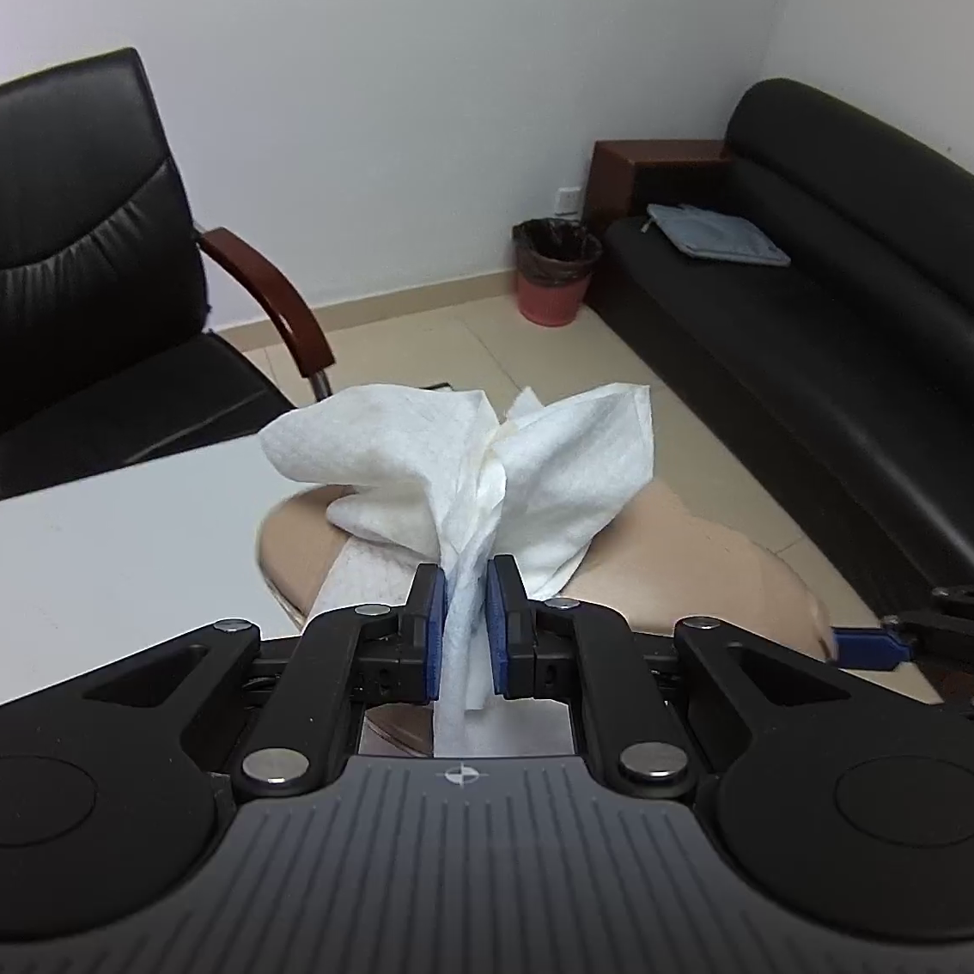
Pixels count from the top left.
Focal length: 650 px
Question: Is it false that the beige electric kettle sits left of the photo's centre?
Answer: yes

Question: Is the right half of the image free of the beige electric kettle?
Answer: no

